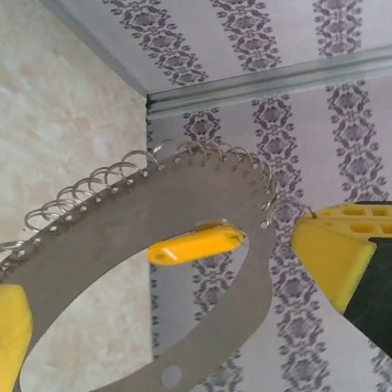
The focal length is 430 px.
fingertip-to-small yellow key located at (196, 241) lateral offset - 0.9 inches left
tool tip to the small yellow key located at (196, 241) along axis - 3.7 inches
